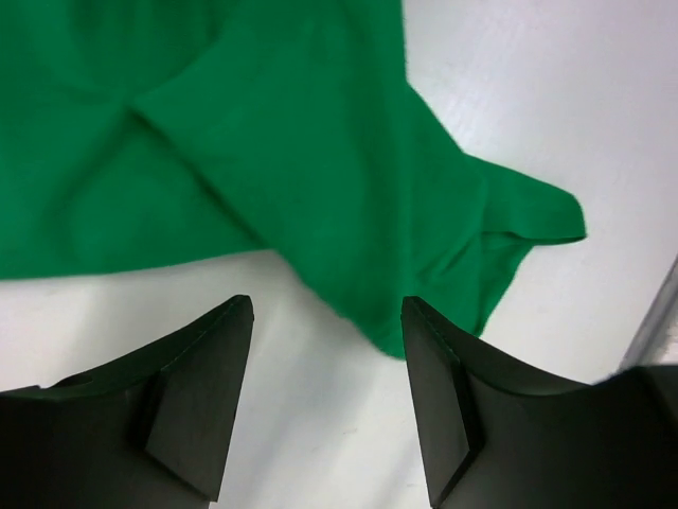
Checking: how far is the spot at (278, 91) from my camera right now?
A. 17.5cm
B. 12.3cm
A. 17.5cm
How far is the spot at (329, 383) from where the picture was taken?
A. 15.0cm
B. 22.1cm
B. 22.1cm
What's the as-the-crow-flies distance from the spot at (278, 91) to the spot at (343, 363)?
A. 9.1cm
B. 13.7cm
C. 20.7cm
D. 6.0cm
B. 13.7cm
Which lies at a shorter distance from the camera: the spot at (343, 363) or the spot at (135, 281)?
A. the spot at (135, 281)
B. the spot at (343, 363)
A. the spot at (135, 281)
